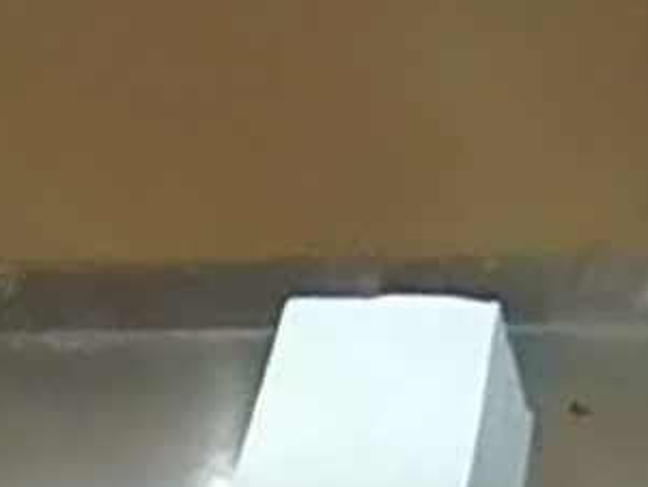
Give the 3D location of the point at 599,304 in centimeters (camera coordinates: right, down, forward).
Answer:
(9.5, 2.1, 53.5)

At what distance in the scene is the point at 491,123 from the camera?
0.516 m

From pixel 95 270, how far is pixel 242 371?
73mm

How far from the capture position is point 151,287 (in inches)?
22.44

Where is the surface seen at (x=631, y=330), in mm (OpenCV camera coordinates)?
(107, 31, 538)

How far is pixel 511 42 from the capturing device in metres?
0.491

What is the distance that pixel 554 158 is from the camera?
51.7cm

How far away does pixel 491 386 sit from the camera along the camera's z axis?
0.462 m

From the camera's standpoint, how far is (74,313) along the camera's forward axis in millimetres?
582

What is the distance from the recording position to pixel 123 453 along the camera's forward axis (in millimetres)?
528

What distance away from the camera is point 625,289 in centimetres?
53.5

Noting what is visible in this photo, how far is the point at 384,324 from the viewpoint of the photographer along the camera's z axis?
1.534ft

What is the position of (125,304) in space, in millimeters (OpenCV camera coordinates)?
(-70, 21, 573)
